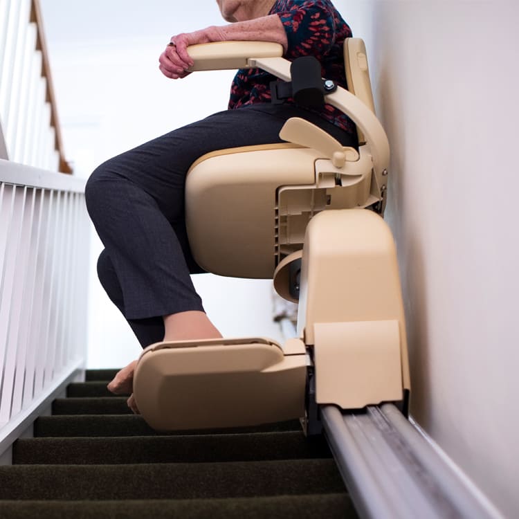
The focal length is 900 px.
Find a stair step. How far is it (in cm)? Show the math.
Position in the image: (170, 448)
Edge pixels: (12, 451), (328, 448)
Apparent size = √((328 − 12)² + (451 − 448)²) = 316 px
Physical size ≈ 67.8 cm
Depth = focal length × physical size ÷ apparent size = 900 × 67.8 ÷ 316 = 193.1 cm
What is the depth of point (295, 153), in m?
1.87
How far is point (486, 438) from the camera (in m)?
1.45
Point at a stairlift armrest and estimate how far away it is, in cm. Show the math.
Position in the image: (281, 70)
Edge pixels: (192, 46), (388, 142)
Apparent size = √((388 − 192)² + (142 − 46)²) = 218 px
Physical size ≈ 46.2 cm
Depth = focal length × physical size ÷ apparent size = 900 × 46.2 ÷ 218 = 190.7 cm
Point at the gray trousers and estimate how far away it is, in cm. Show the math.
Position in the image: (158, 212)
Edge pixels: (108, 295), (247, 106)
Apparent size = √((247 − 108)² + (295 − 106)²) = 235 px
Physical size ≈ 47.8 cm
Depth = focal length × physical size ÷ apparent size = 900 × 47.8 ÷ 235 = 183.1 cm
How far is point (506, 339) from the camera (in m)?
1.39
